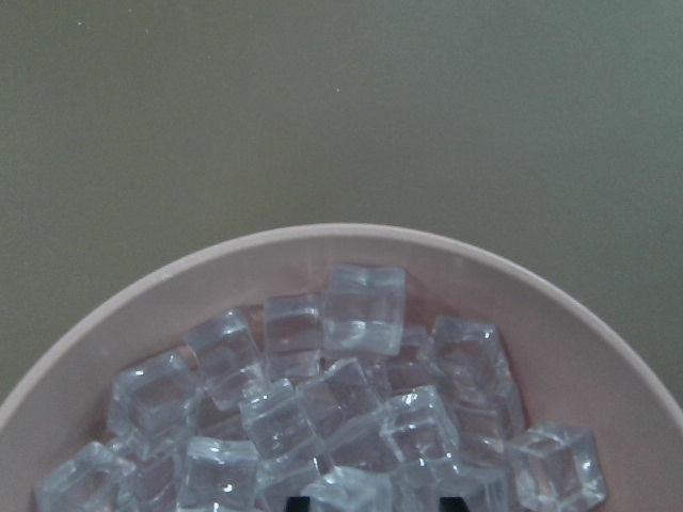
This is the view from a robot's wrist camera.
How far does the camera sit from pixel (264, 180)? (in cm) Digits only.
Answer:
23.0
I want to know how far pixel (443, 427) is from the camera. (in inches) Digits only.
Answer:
6.4
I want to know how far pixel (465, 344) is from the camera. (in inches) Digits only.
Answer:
6.3
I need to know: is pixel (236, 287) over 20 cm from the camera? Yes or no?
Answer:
no
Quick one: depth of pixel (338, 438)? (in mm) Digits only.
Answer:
160
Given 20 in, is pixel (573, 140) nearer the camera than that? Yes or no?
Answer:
yes
